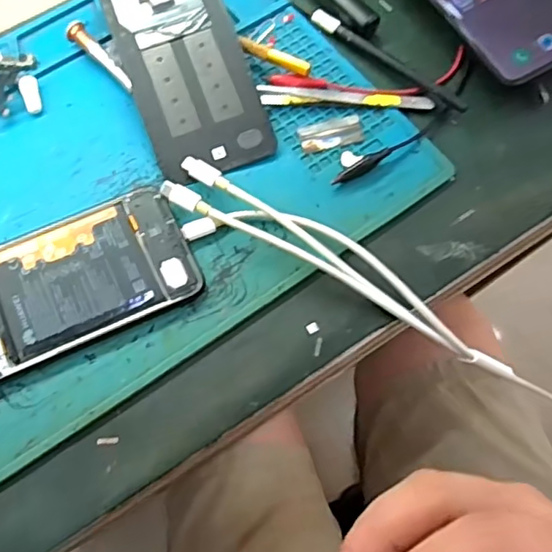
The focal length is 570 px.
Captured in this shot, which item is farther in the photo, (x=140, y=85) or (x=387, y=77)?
(x=387, y=77)

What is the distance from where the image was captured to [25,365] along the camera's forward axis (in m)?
0.282

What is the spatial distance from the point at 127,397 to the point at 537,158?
27.6 cm

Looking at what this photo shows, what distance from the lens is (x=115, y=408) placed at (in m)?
0.286

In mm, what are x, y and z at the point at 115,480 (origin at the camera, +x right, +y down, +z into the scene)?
(-80, 101, 273)

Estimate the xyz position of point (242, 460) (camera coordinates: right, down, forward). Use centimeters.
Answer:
(-3.2, 15.4, 47.9)

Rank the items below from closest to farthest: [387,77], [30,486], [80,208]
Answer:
1. [30,486]
2. [80,208]
3. [387,77]

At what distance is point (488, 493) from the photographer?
23.1 centimetres

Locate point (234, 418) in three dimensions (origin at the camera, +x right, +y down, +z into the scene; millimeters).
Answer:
(-23, 73, 291)

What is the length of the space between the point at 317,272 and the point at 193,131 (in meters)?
0.112

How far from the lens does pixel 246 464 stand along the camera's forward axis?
0.480 metres

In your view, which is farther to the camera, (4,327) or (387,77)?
(387,77)

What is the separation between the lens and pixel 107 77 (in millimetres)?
351

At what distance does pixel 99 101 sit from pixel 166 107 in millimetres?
46

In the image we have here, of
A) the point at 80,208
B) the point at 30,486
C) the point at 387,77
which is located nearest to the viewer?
the point at 30,486

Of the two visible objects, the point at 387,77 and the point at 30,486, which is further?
the point at 387,77

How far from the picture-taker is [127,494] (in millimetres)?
272

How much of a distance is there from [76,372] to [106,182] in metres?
0.115

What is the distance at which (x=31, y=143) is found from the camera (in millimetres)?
334

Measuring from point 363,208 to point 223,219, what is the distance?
83 millimetres

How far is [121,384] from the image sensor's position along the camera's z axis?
0.289 m

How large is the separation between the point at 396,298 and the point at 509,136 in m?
0.130

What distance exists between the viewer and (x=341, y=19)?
38.5 cm
